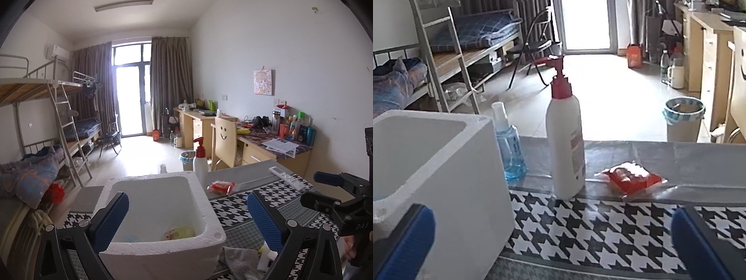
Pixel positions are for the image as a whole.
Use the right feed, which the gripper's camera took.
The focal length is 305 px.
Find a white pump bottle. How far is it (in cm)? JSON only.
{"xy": [565, 132], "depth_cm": 38.4}
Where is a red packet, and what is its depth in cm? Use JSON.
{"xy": [631, 174], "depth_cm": 42.2}
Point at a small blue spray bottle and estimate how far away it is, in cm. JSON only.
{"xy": [508, 147], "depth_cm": 46.2}
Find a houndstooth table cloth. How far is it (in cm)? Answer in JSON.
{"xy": [602, 231], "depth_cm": 36.3}
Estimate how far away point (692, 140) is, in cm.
171.4
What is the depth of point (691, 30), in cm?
226.4
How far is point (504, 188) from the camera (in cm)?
35.0
